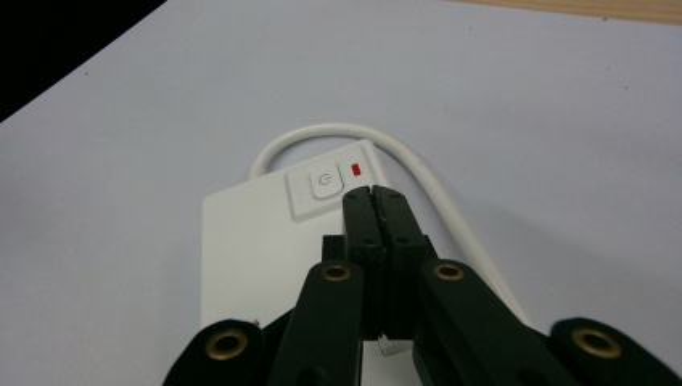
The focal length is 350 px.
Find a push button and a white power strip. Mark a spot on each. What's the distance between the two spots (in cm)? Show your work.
Push button: at (325, 177), depth: about 14.9 cm
White power strip: at (271, 216), depth: about 14.8 cm
Difference in the image plane: about 2.8 cm
Depth difference = 14.9 - 14.8 = 0.1 cm
Straight-line distance = sqrt(difference in the image plane^2 + depth difference^2) = sqrt(2.8^2 + 0.1^2) = 2.8 cm
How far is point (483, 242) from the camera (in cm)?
14.4
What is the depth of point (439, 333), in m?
0.06
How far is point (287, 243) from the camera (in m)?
0.14
